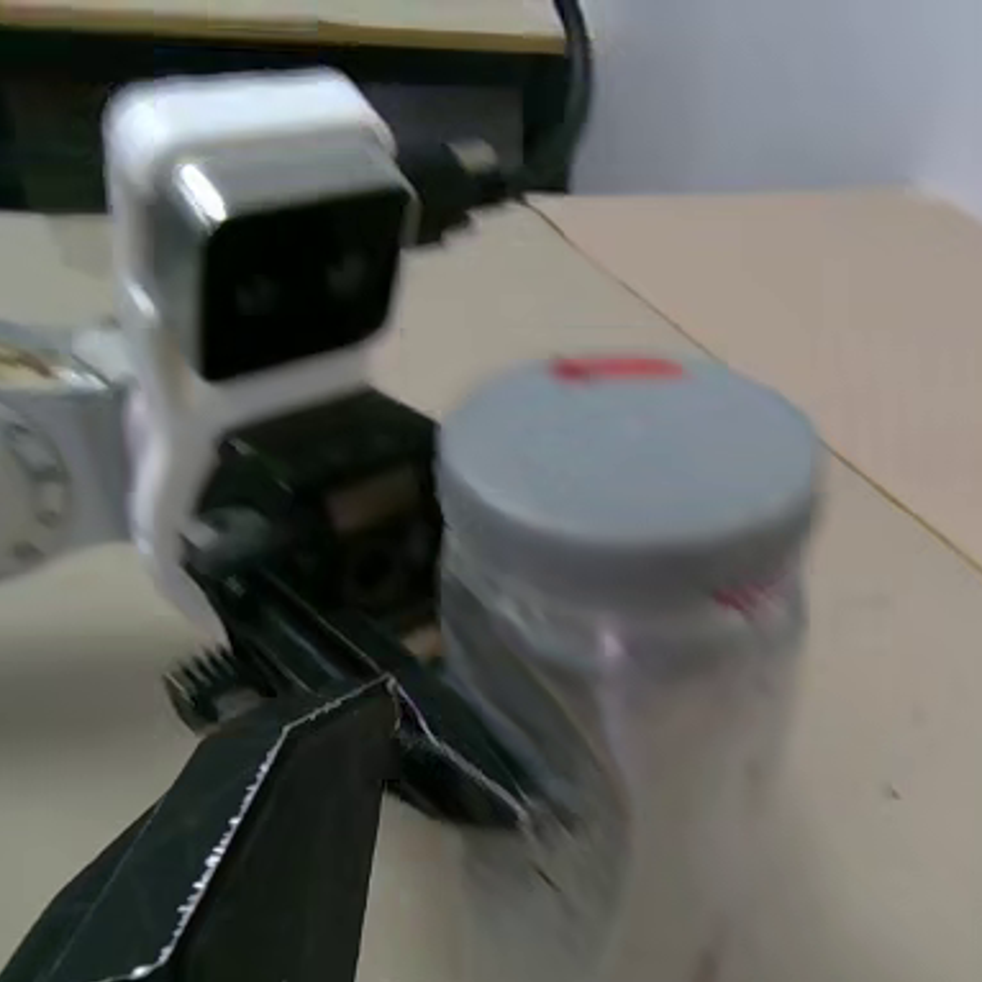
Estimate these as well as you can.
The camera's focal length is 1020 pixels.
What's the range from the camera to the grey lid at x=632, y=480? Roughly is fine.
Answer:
Depth: 12 cm.
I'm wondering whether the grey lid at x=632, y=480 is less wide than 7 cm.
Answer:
Yes
